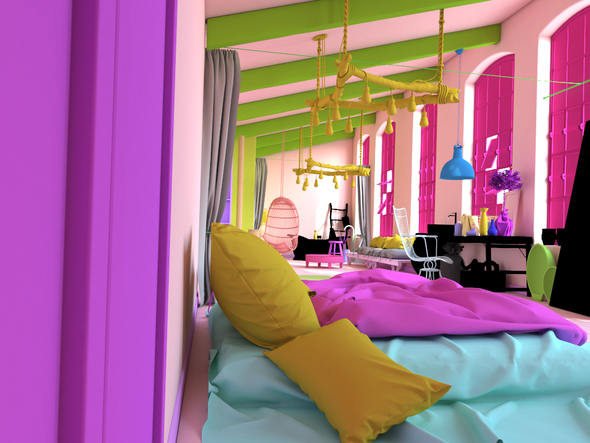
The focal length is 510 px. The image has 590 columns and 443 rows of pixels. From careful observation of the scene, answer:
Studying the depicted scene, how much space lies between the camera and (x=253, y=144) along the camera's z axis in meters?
12.3

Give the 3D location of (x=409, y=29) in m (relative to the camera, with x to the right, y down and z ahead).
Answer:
(1.61, -2.78, 7.19)

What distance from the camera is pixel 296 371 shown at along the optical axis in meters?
2.14

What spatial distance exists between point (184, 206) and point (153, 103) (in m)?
1.10

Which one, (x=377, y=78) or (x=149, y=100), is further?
(x=377, y=78)

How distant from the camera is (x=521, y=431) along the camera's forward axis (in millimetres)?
2050

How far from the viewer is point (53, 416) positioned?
0.43 meters

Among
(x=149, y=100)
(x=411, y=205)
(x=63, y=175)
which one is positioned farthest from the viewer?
(x=411, y=205)

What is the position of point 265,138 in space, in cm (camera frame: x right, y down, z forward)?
(-77, -233, 1345)

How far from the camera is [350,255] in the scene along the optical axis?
13012mm

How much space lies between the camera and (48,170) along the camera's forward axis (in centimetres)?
40

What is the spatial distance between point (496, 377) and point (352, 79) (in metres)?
7.84

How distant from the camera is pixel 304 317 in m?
2.43

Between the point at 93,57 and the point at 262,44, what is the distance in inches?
248

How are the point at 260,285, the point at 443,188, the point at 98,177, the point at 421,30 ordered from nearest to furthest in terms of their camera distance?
the point at 98,177, the point at 260,285, the point at 421,30, the point at 443,188

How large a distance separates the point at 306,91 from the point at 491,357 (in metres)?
7.75

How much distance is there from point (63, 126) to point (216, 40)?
516cm

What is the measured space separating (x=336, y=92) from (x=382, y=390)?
4.15m

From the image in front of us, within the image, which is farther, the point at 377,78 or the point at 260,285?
the point at 377,78

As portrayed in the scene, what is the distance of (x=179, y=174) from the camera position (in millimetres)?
1786

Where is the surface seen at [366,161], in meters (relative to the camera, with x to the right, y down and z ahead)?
(2.15, -2.00, 15.43)

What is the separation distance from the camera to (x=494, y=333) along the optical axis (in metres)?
2.90

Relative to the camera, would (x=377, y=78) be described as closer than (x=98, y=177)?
No
